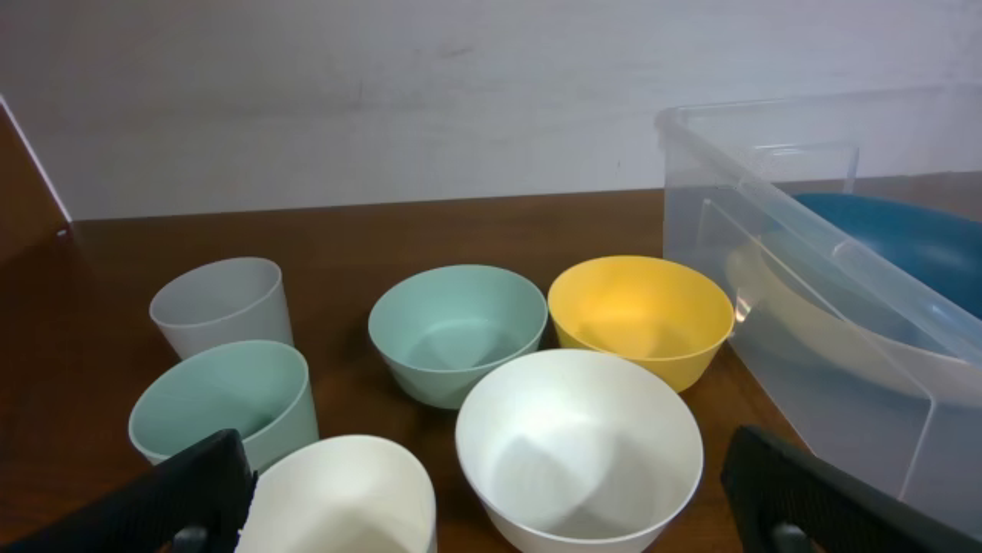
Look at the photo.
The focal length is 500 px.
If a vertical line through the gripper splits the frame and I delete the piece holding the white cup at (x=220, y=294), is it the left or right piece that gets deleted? left
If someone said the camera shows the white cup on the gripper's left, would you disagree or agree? agree
